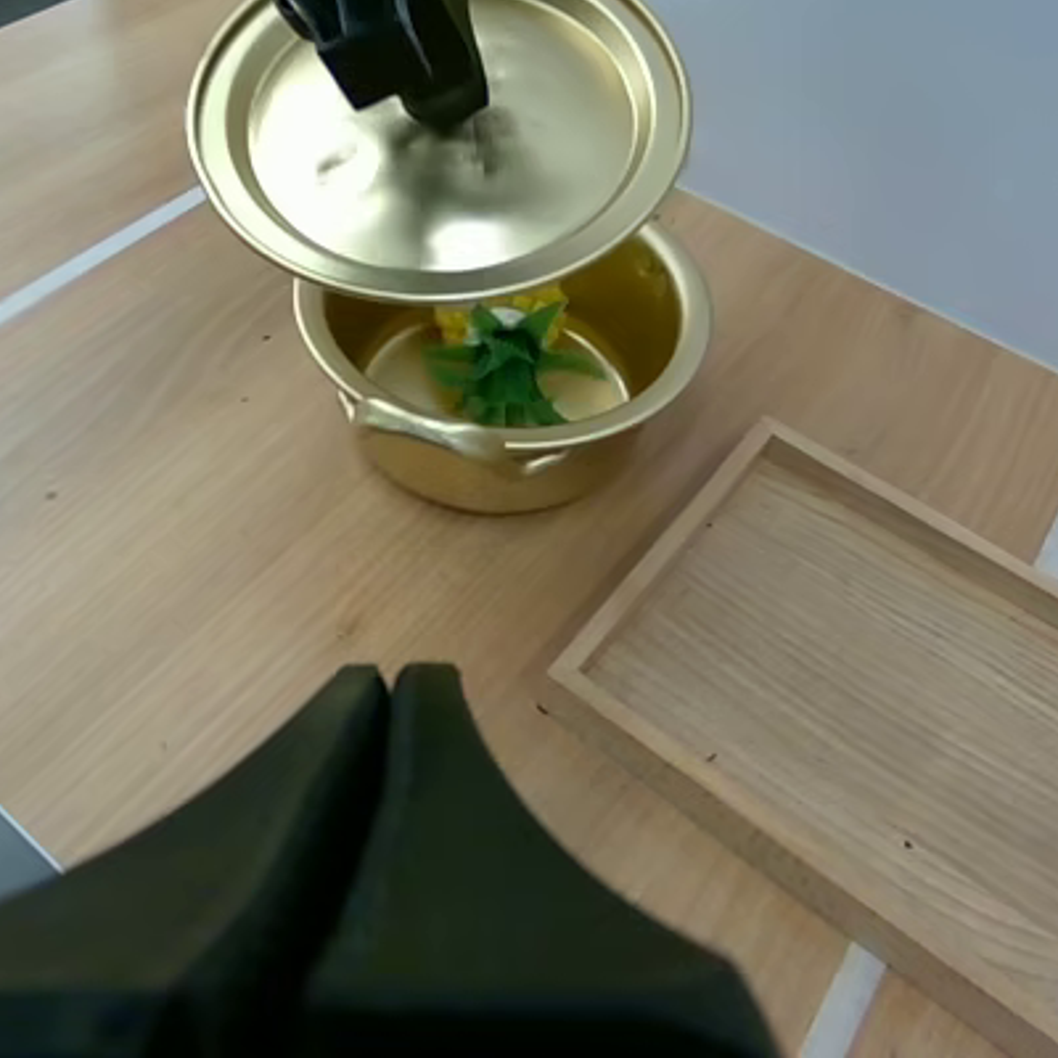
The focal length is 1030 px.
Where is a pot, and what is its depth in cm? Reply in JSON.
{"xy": [638, 302], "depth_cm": 45.5}
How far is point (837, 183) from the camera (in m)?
0.52
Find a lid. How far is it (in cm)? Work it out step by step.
Location: (361, 199)
Endpoints: (205, 187), (683, 70)
Apparent size = sqrt((683 - 205)**2 + (187 - 70)**2) = 492 px
Real size ~ 17.1 cm
Depth = focal length * real size / apparent size = 1030 * 17.1 / 492 = 35.8 cm
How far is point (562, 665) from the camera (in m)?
0.35
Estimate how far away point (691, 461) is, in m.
0.45
